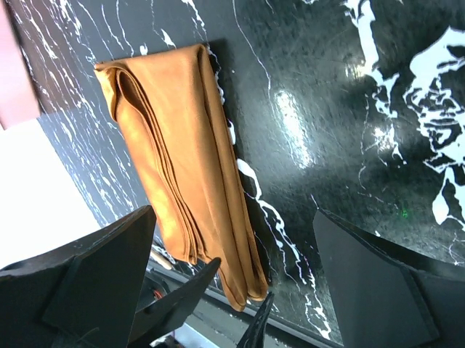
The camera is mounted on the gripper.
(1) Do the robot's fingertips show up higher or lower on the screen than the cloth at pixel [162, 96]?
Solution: lower
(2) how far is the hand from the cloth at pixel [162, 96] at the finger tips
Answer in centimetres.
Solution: approximately 13.5cm
